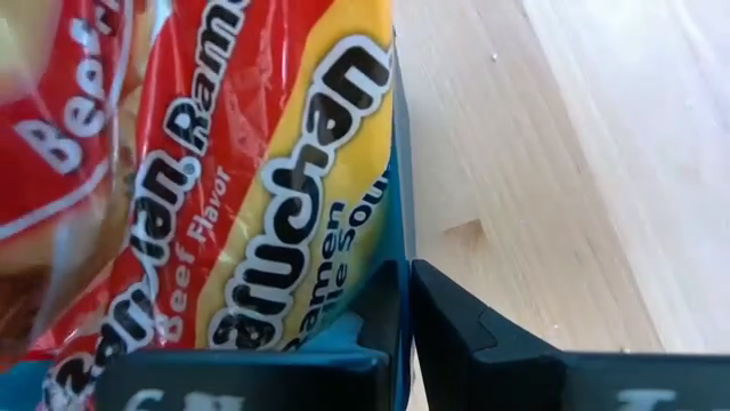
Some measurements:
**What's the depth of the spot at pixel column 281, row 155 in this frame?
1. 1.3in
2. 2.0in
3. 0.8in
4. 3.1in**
4.

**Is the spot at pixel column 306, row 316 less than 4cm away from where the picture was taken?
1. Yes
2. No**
2.

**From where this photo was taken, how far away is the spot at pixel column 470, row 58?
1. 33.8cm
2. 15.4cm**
2.

